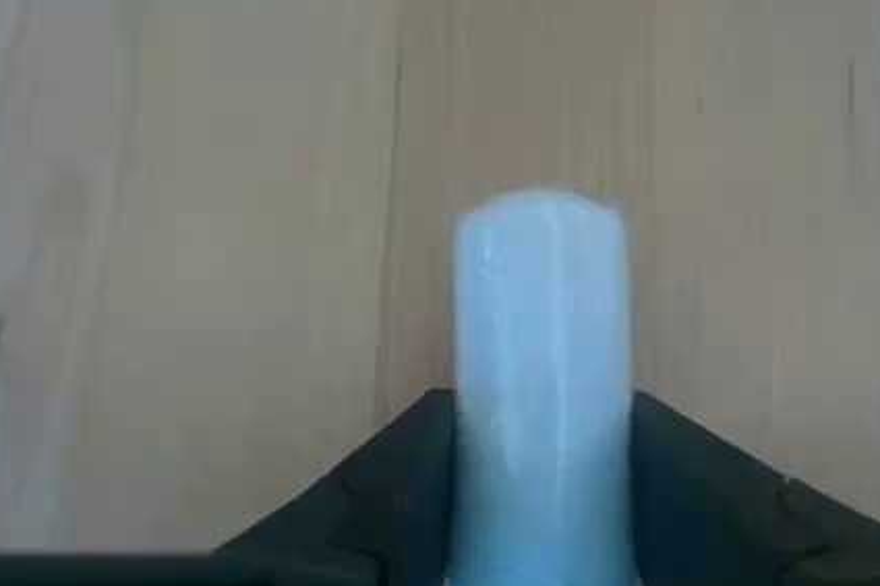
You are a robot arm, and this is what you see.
Quick one: in the hand's frame, is the small white tube at 541,301 up or down from the tool line, and how far? I need it in cm.
2.5 up
